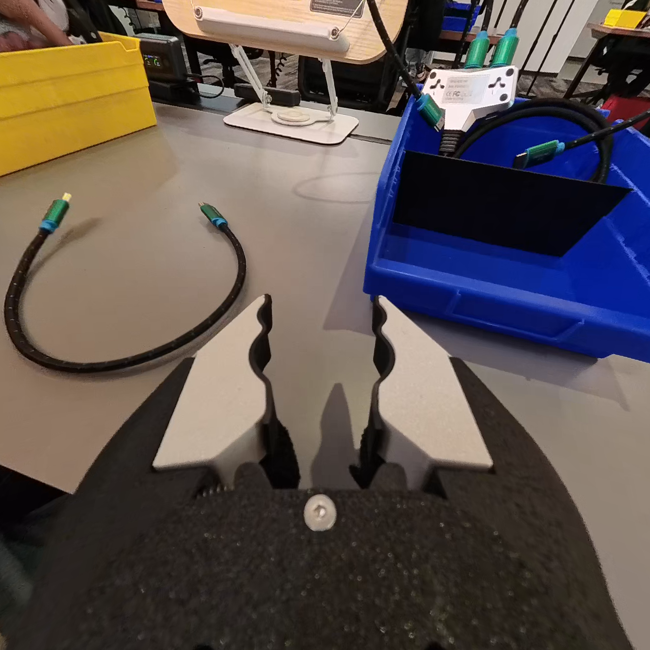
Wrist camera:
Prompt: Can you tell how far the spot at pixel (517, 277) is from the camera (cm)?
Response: 26.8

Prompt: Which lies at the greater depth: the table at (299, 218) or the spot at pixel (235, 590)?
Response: table at (299, 218)

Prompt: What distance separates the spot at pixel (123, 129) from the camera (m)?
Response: 0.420

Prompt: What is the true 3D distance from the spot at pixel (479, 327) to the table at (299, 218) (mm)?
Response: 222

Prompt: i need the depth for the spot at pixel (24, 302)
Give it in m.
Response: 0.215

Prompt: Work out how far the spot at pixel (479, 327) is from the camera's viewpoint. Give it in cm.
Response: 22.7

